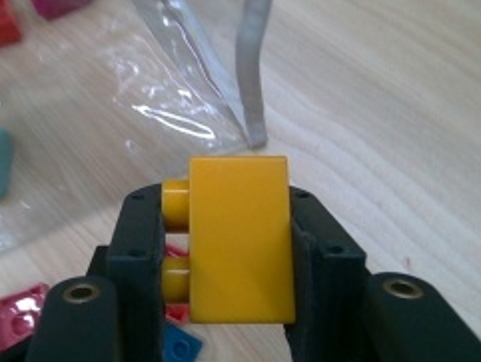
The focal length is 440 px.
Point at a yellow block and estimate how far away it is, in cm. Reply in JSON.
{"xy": [238, 217], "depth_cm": 9.1}
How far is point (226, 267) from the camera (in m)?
0.089
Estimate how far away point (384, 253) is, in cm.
22.1
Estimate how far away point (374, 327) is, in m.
0.066
